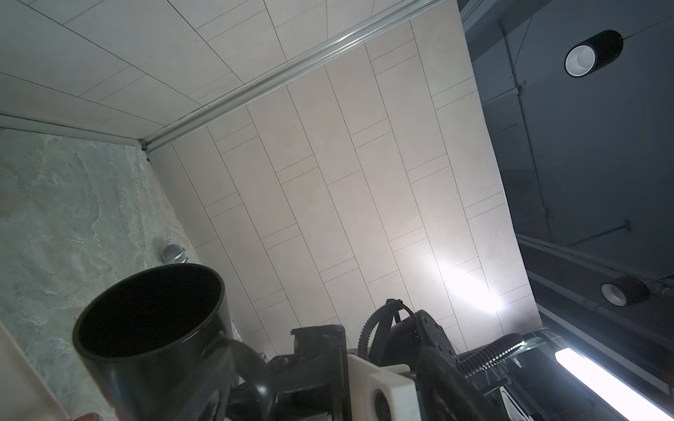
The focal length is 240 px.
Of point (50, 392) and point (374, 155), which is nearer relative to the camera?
point (50, 392)

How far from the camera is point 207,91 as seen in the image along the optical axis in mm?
587

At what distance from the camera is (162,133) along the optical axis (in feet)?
2.184

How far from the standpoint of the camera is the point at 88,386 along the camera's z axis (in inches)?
13.72

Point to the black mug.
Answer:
(153, 328)

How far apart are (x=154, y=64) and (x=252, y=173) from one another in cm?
32.2

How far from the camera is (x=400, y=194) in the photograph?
2.371ft

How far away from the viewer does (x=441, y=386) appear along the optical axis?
0.247ft

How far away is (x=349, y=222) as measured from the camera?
2.423ft

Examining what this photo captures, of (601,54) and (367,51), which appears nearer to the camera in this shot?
(367,51)

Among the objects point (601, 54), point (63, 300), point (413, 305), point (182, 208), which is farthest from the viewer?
point (601, 54)

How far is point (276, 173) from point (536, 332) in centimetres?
100.1

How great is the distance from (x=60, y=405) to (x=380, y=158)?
0.762 m

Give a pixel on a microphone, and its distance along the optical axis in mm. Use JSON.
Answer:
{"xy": [174, 253], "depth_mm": 557}

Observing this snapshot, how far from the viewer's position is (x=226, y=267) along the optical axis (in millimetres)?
763

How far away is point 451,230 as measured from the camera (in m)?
0.742

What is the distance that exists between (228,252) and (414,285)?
2.009ft

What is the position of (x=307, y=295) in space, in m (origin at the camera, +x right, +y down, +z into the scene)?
(-0.067, 0.233, 0.783)

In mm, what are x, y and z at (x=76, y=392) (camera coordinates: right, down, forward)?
(-358, 228, 333)
